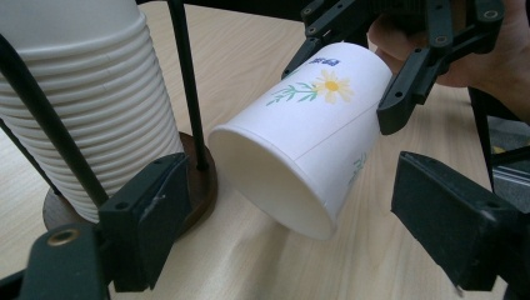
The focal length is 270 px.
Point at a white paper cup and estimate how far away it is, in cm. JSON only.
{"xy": [289, 149], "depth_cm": 9.3}
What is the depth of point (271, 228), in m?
0.17
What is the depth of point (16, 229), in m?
0.16
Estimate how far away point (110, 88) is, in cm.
11.1
